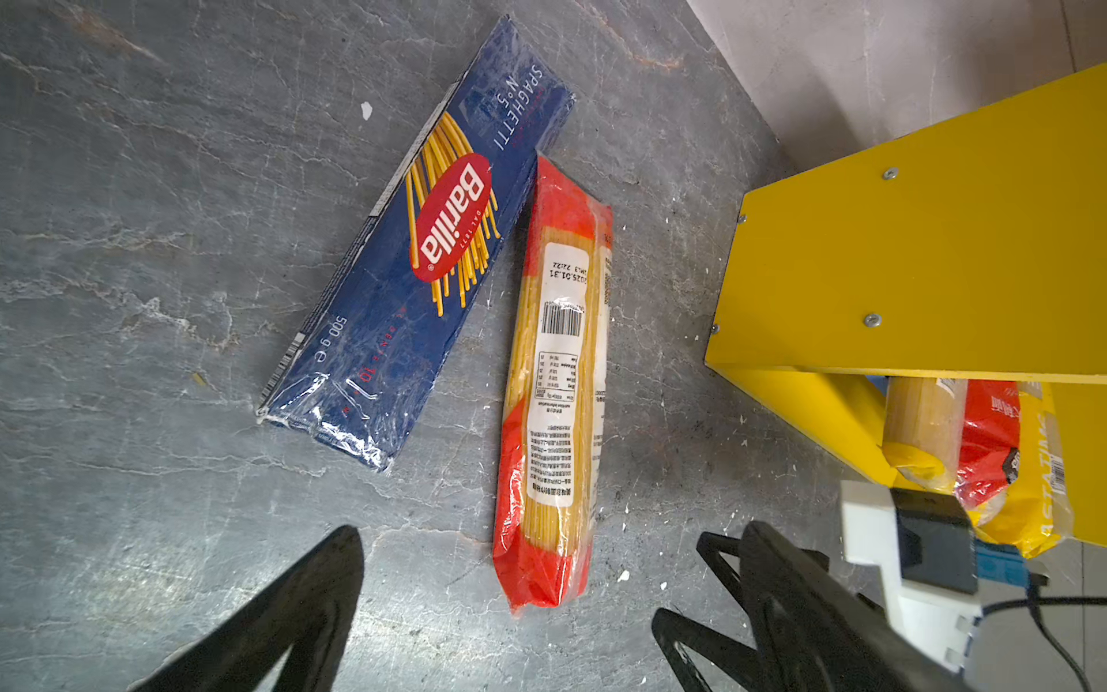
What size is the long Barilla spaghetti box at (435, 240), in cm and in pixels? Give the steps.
Real size ≈ 26.1 cm
Edges: (319, 440), (542, 60)
Apparent size = sqrt((542 - 319)^2 + (440 - 60)^2) = 441 px
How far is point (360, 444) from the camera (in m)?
0.199
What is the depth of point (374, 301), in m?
0.201
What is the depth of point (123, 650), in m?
0.176
